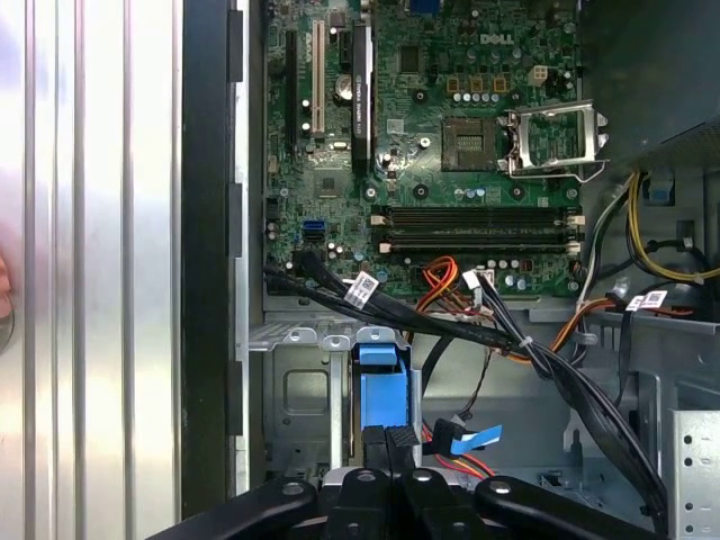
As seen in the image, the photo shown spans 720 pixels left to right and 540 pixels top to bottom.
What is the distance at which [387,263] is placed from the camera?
0.34 meters

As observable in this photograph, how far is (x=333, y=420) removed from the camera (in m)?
0.20

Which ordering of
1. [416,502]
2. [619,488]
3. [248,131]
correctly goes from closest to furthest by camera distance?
[416,502], [248,131], [619,488]

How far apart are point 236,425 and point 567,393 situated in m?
0.20

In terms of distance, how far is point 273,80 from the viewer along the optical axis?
1.128ft

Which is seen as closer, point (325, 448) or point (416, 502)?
point (416, 502)

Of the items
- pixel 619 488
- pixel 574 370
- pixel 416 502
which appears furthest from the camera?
pixel 619 488

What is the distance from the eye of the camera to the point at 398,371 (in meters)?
0.21

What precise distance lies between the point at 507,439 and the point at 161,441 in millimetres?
280

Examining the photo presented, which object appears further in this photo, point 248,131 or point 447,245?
point 447,245

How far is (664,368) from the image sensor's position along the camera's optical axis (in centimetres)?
25.3

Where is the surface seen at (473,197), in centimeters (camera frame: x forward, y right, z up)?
(33.9, 8.8, 5.9)

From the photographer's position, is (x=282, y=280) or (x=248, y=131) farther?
(x=282, y=280)

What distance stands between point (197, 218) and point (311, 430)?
226 millimetres

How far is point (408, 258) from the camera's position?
1.113ft

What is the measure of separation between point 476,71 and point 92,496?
0.46m

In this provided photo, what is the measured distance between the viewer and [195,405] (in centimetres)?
18.3

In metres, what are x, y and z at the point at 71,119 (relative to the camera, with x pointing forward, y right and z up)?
(0.359, -0.233, 0.126)

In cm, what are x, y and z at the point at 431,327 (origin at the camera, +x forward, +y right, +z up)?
(27.7, 4.6, -3.3)

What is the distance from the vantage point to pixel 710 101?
23.1cm

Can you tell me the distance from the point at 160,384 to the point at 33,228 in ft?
0.54

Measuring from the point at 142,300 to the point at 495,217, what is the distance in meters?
0.29

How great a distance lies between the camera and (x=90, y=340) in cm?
35.8
